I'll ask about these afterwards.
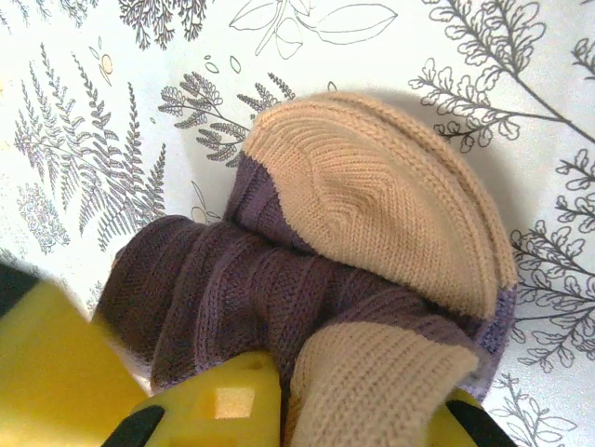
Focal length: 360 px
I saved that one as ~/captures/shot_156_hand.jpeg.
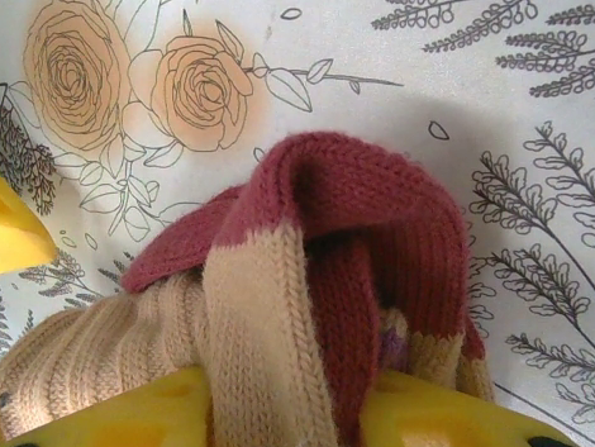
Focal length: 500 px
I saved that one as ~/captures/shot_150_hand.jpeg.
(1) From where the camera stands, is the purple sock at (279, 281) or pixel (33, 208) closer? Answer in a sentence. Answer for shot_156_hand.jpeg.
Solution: The purple sock at (279, 281) is in front.
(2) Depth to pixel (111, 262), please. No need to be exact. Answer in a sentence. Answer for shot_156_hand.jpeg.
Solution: The camera is 20 cm from pixel (111, 262).
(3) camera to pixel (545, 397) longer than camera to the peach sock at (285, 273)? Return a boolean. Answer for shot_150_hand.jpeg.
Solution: True
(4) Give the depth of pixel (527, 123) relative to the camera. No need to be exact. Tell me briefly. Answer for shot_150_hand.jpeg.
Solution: Around 8 cm.
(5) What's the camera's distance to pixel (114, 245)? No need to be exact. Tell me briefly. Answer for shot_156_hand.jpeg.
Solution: About 19 cm from the camera.
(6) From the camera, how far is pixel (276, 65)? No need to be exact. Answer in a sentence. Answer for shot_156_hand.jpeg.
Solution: Its depth is about 10 cm.
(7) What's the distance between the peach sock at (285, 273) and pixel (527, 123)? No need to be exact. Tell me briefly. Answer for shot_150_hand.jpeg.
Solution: Around 5 cm, point to point.
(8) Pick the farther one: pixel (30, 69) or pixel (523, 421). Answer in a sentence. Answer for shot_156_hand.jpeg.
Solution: That would be pixel (30, 69).
